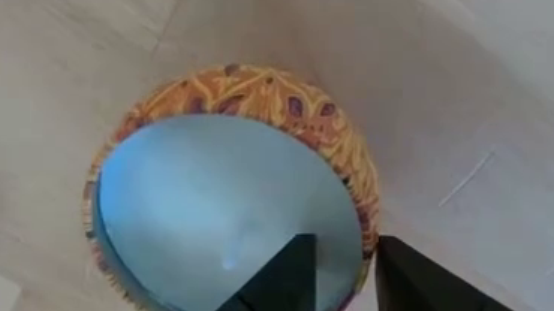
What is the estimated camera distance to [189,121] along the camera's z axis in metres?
0.088

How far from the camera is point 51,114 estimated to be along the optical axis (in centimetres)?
13.3

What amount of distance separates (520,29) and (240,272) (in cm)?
8.1

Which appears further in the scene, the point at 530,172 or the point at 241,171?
the point at 530,172

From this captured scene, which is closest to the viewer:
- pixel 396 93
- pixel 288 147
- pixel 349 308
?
pixel 288 147

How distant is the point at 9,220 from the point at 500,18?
14.6 cm

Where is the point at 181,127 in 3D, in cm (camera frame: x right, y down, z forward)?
(-1.7, -0.5, 8.9)

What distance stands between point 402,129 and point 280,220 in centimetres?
4.2

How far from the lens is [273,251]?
99 millimetres

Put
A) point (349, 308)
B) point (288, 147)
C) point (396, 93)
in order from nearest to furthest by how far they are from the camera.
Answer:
1. point (288, 147)
2. point (396, 93)
3. point (349, 308)

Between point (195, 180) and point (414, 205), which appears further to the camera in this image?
point (414, 205)

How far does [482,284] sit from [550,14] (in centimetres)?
7.2

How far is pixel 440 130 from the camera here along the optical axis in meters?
0.117

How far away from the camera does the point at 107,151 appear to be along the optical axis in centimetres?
9.1

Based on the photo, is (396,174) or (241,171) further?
(396,174)

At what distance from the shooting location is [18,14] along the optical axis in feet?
0.406

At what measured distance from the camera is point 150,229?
101mm

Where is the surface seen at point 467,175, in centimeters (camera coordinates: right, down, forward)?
(4.8, 0.5, 12.0)

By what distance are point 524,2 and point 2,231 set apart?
0.157 m

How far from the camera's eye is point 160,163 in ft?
0.306

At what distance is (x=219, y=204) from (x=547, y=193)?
82 mm

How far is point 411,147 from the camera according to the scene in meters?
0.119

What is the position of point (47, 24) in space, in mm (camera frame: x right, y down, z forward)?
(-56, -32, 123)
